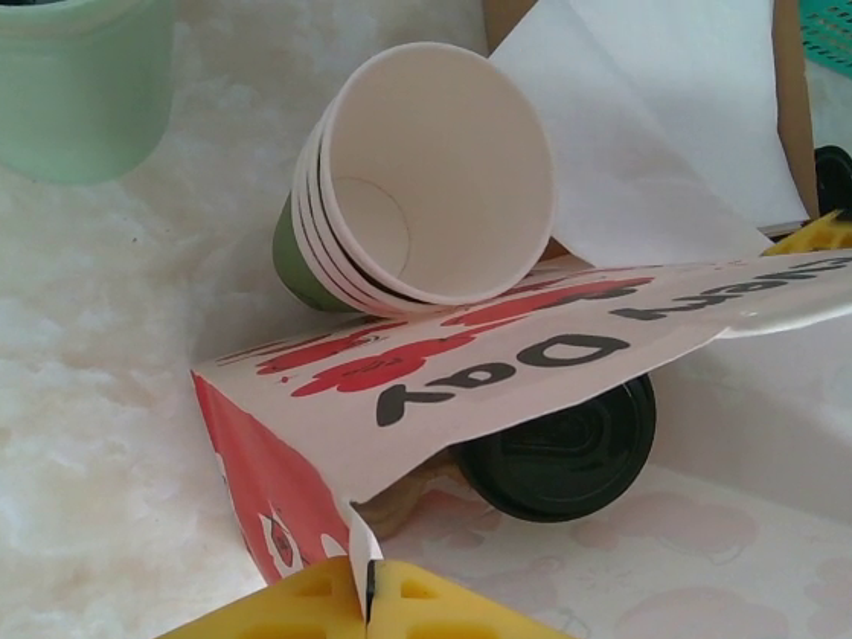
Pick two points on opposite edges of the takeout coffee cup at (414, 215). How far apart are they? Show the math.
Actual size ≈ 9.1 cm
Edge pixels: (402, 313), (437, 45)
Size in the image = √((437 − 402)² + (313 − 45)²) = 270 px
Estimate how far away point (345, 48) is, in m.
0.355
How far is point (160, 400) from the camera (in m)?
0.320
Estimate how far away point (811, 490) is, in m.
0.223
